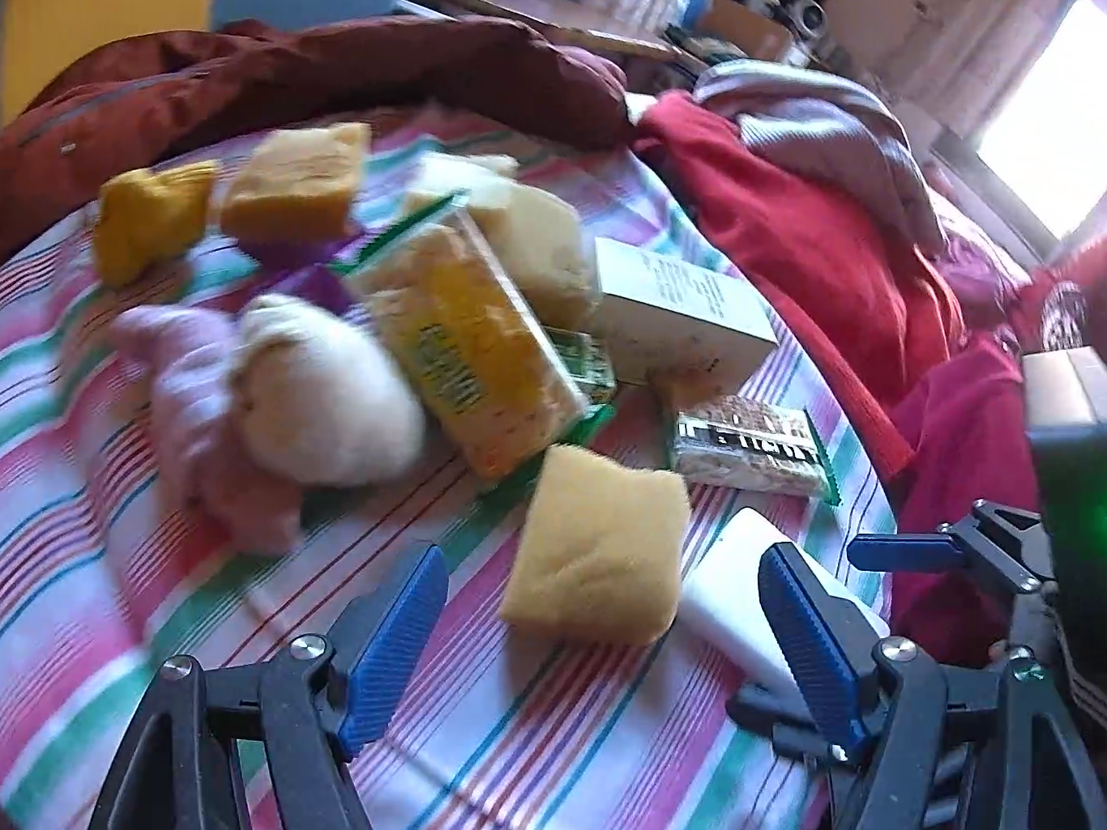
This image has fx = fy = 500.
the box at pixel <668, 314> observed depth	22.1 cm.
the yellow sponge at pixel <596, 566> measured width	5.2 cm.
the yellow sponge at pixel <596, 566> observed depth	14.6 cm.
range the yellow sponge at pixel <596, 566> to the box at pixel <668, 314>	12.2 cm.
